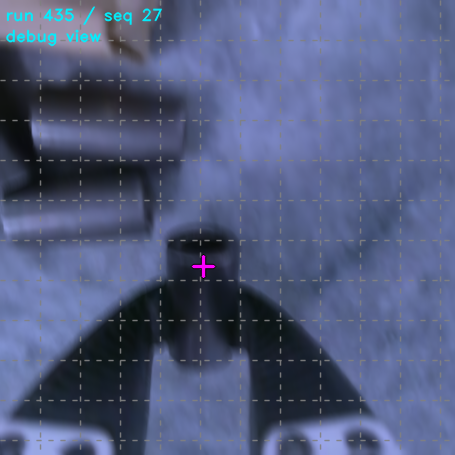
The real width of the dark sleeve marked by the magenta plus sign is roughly 1.6 cm.
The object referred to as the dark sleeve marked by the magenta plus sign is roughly 3.8 cm long.
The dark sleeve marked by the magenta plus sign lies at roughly 9.9 cm from the camera.
